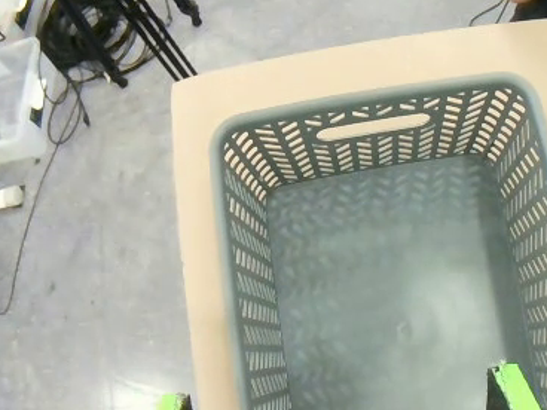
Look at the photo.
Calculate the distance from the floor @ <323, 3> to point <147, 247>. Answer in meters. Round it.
Close to 0.87 meters.
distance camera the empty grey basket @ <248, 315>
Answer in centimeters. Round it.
The depth is 36 centimeters.
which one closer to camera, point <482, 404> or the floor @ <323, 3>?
The nearer one is point <482, 404>.
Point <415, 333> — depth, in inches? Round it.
The depth is 16 inches.
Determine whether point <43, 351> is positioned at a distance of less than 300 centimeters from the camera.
Yep.
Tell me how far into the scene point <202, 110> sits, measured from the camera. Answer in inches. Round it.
20 inches or so.
